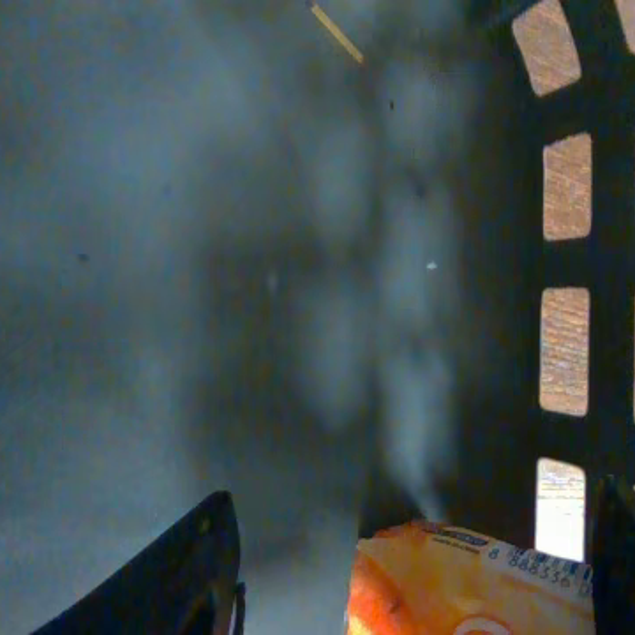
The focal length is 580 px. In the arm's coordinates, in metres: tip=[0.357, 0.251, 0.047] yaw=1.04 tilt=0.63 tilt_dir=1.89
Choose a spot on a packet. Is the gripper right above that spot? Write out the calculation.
Packet: pixel (445, 582)
Where the gripper would land: (337, 476)
Error right in the picture ~ 0.009 m
Error up in the picture ~ -0.011 m
Picture right, in the arm's axes = (cos(yaw), sin(yaw)) = (cos(1.04), sin(1.04)) = (0.506, 0.862)
Picture up, in the arm's axes = (-sin(yaw), cos(yaw)) = (-0.862, 0.506)
Move = error right * picture right + error up * picture up = 0.009 * (0.506, 0.862) + (-0.011) * (-0.862, 0.506) = (0.014, 0.002) m
New position = tip + move = (0.357, 0.251) + (0.014, 0.002) = (0.371, 0.253) m
Length of the move = sqrt(0.014**2 + 0.002**2) = 0.014 m
Lined up (within 0.02 m)? 0.014 < 0.02, so yes
